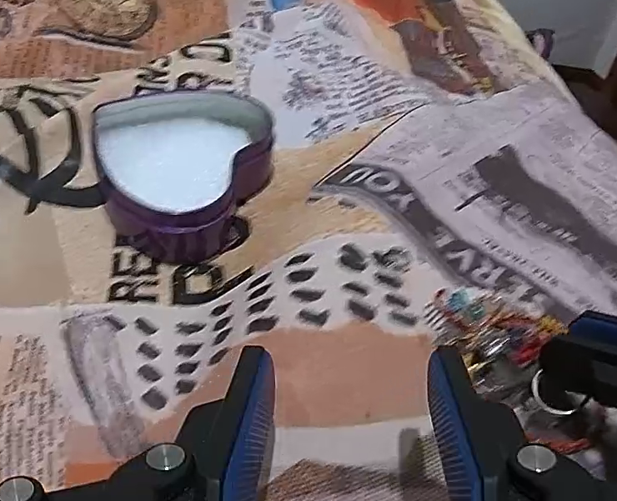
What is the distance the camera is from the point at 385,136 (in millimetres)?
287

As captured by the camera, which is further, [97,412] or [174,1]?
[174,1]

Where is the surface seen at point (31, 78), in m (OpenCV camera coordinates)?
(-0.270, -0.161, 0.421)

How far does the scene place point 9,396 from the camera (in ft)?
0.542

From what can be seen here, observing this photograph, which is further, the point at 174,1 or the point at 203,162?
the point at 174,1

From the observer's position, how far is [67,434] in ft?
0.535

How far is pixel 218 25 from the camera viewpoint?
0.565 meters

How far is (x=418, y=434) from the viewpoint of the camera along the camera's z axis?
0.150 m

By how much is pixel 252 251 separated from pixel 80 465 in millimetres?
126

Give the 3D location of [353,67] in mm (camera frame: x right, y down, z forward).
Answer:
(33, -140, 374)

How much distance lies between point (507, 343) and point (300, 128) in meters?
0.194

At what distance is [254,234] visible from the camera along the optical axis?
0.253m

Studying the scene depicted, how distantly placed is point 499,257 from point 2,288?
9.08 inches

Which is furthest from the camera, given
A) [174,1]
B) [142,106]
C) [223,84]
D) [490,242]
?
[174,1]

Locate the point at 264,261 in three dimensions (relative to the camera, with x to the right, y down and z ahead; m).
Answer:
(-0.019, 0.005, 0.224)

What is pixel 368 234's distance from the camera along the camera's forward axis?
21.6 centimetres

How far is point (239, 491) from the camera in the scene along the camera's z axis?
0.083 meters

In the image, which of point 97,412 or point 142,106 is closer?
point 97,412

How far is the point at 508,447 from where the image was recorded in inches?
3.19

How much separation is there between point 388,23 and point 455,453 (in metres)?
0.585

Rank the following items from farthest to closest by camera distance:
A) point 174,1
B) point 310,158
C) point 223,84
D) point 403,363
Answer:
point 174,1 > point 223,84 > point 310,158 > point 403,363

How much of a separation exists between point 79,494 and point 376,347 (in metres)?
0.119
